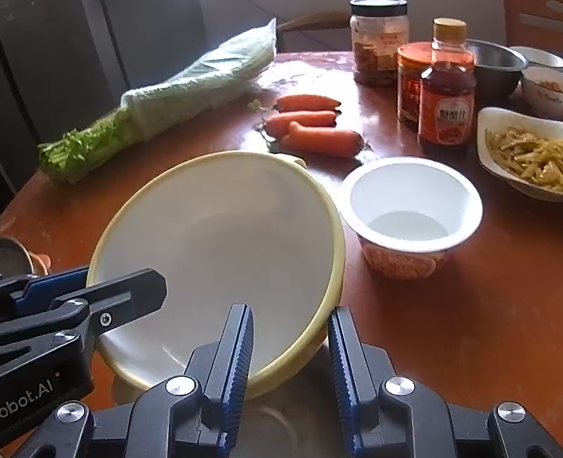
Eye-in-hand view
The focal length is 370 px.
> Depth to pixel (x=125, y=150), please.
Approx. 20.2 inches.
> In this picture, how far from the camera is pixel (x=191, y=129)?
Approx. 20.7 inches.
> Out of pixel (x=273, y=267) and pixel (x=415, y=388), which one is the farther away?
Pixel (x=273, y=267).
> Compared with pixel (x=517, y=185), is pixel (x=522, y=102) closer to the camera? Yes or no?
No.
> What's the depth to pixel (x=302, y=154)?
Approx. 16.8 inches.
